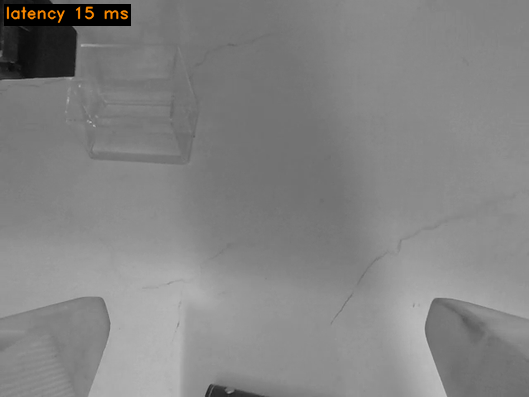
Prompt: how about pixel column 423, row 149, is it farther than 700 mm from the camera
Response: nope

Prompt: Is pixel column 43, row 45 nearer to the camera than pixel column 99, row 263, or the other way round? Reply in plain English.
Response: Pixel column 43, row 45 is nearer the lens.

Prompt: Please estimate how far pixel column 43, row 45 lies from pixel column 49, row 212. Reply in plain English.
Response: Looks like 156 mm.

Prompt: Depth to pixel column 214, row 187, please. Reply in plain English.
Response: 294 mm or so.

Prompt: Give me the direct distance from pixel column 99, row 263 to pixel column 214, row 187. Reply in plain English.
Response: I get 123 mm.

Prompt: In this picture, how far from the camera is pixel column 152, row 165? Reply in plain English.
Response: 309 mm or so.

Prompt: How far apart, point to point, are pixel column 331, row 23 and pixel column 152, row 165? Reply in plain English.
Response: 229 mm or so.

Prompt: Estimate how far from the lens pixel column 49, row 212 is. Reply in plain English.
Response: It's about 311 mm away.

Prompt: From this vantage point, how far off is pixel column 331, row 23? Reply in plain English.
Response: 329 mm or so.

